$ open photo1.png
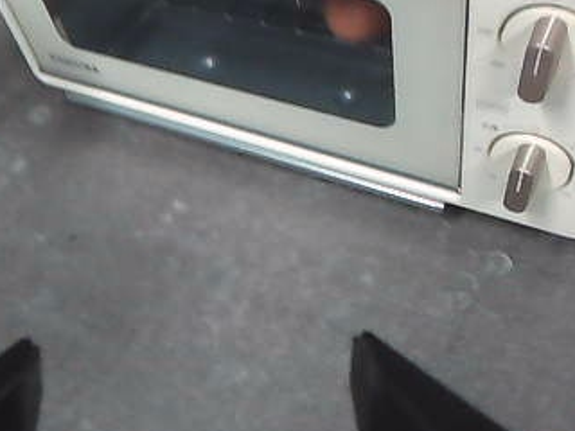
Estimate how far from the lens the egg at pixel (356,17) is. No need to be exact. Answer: Close to 38 centimetres.
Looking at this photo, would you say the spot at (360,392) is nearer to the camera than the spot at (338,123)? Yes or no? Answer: yes
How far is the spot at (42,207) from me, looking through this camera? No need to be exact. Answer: Looks like 51 centimetres.
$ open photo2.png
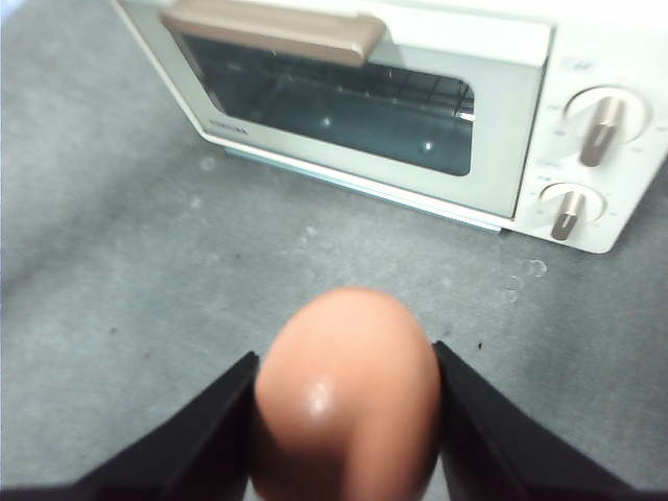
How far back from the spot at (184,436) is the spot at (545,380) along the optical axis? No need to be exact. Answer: Something like 24 centimetres.
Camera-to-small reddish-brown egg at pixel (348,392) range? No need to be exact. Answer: Roughly 9 centimetres.
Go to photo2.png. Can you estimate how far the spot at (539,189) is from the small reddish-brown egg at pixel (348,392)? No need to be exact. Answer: ~25 centimetres
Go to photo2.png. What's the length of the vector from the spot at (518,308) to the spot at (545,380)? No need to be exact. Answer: About 5 centimetres apart.
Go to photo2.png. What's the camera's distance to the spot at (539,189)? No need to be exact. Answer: Its depth is about 30 centimetres.
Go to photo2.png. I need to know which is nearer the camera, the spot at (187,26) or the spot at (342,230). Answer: The spot at (187,26), by the look of it.
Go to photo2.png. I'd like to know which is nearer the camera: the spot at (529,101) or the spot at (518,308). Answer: The spot at (529,101) is closest.
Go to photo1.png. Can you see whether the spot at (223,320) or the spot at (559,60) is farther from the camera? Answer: It's the spot at (223,320).
